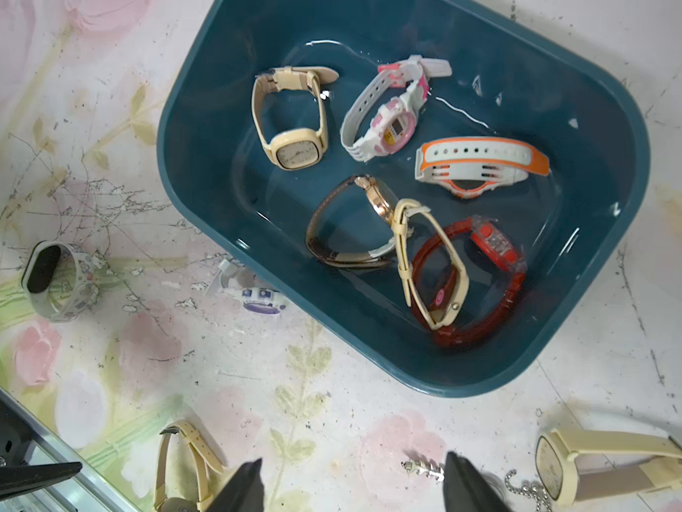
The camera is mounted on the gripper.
(1) Alignment to the storage box at (x=199, y=169), two components please: lateral and vertical.
[A] 0.10 meters to the right, 0.06 meters down
[B] 0.10 meters to the left, 0.06 meters down
[C] 0.10 meters to the left, 0.06 meters up
[D] 0.10 meters to the right, 0.06 meters up
Solution: C
(2) how far ahead of the gripper tips is the storage box at (x=199, y=169) along its axis
[A] 0.17 meters
[B] 0.35 meters
[C] 0.71 meters
Solution: A
